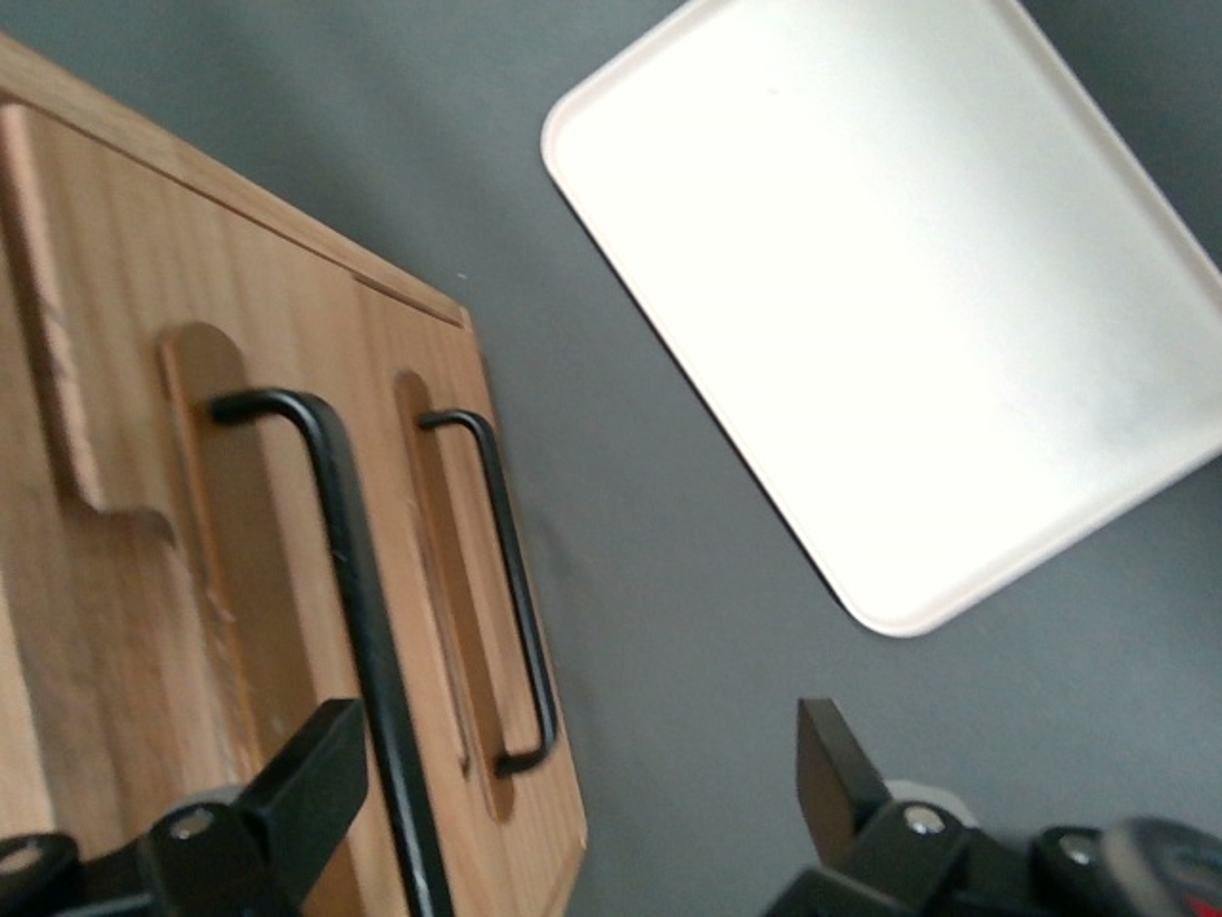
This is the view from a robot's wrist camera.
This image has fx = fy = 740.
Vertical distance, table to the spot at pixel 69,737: 323 millimeters
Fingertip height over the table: 296 millimeters
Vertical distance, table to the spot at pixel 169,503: 288 millimeters
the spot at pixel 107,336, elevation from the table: 295 millimeters
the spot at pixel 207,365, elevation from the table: 263 millimeters
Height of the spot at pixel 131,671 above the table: 306 millimeters
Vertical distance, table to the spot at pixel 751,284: 0 millimeters
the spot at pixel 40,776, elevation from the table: 330 millimeters
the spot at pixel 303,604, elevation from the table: 247 millimeters
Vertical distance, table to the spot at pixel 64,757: 325 millimeters
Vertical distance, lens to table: 446 millimeters
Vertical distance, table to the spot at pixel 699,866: 0 millimeters
